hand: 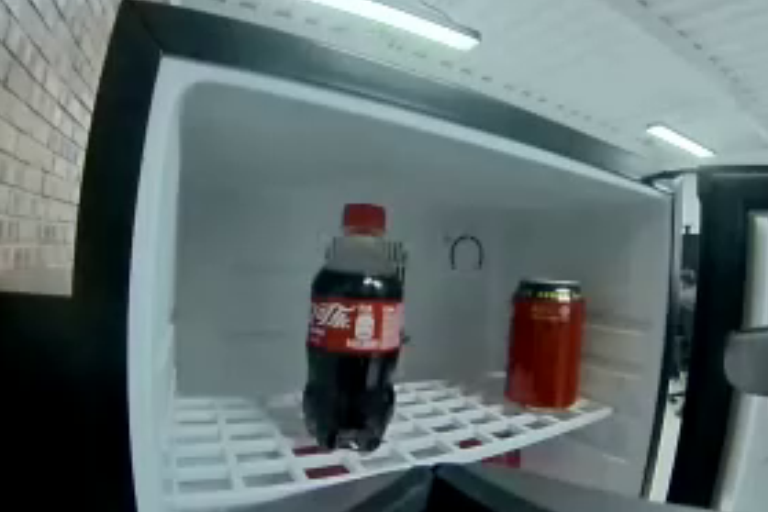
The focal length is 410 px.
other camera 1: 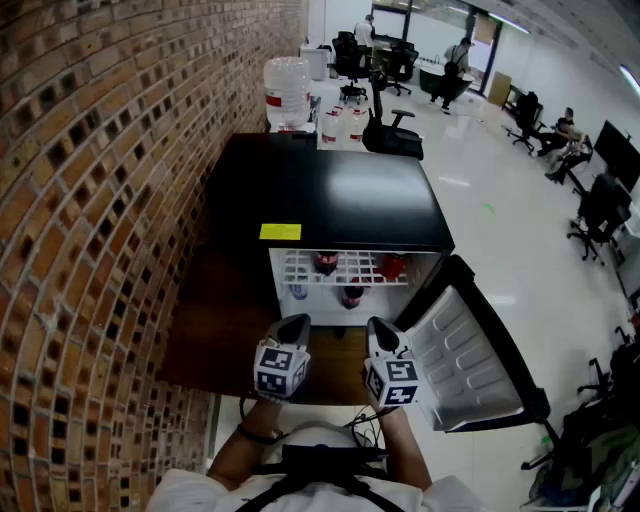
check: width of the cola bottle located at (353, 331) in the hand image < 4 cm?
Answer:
No
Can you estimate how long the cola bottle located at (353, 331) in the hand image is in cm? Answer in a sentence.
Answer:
Judging from the image, the cola bottle located at (353, 331) in the hand image is about 15.1 cm long.
